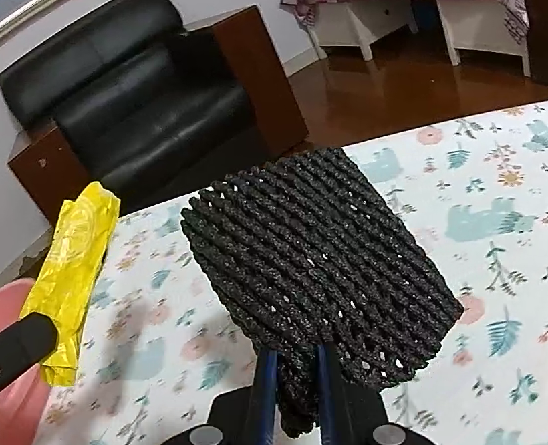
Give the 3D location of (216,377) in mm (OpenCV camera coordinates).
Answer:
(-39, 100, 254)

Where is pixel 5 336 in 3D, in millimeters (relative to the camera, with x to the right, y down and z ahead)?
(-110, 44, 137)

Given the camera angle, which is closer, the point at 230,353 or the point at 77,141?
the point at 230,353

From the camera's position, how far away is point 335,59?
2.20 metres

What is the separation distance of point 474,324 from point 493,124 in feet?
0.66

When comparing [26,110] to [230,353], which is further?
[26,110]

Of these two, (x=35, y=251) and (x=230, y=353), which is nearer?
(x=230, y=353)

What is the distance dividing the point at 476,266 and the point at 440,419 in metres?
0.10

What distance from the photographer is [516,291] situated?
20.9 cm

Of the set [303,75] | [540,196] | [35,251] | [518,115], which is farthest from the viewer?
[303,75]

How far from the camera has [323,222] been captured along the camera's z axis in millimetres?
150

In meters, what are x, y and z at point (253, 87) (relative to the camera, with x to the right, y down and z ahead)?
(-0.069, -0.443, 1.306)

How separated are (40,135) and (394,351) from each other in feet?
3.96

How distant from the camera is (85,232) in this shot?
0.597 feet

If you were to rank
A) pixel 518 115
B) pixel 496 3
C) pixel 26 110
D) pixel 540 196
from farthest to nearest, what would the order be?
pixel 26 110
pixel 496 3
pixel 518 115
pixel 540 196

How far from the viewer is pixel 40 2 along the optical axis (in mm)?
1370

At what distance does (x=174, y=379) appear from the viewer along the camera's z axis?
264 mm

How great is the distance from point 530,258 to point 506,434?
0.12 m

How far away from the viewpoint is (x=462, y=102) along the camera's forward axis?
134.6cm

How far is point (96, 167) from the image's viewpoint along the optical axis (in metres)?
1.19

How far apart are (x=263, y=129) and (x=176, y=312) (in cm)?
113.6

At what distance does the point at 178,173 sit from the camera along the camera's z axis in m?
1.26

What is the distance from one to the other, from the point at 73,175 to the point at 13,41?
88.3cm
